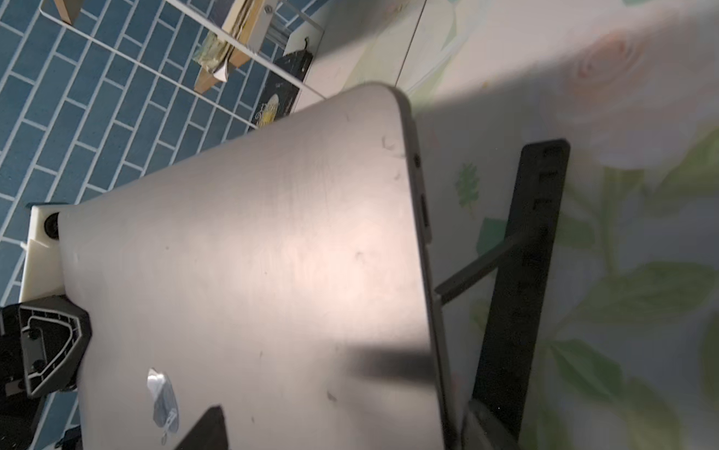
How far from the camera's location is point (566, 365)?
0.676ft

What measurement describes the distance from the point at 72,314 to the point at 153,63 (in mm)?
600

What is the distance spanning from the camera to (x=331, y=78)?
570 millimetres

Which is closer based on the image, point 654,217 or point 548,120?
point 654,217

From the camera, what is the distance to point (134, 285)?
0.202 m

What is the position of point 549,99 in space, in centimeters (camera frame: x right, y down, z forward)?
(13.1, -8.2, 26.3)

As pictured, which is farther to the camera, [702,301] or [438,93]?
[438,93]

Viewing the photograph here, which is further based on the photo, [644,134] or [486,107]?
[486,107]

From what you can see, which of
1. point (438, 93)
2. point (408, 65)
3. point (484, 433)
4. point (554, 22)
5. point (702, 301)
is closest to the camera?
point (484, 433)

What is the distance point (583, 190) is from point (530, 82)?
9.5 centimetres

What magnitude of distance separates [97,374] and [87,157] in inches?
21.22

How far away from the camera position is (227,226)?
0.454 feet

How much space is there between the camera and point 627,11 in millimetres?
240

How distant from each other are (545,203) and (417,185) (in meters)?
0.177

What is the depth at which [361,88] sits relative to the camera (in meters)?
0.098

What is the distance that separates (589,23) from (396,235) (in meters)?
0.255

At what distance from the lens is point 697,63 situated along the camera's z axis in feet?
0.667

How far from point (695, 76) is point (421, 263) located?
209mm

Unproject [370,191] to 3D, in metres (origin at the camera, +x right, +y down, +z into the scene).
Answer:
(0.003, -0.008, 0.098)

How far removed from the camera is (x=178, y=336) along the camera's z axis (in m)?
0.174

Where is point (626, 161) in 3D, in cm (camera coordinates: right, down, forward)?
(14.7, -3.3, 21.5)

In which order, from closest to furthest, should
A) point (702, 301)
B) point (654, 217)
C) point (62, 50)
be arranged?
point (702, 301)
point (654, 217)
point (62, 50)

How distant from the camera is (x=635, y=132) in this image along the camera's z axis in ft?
0.708
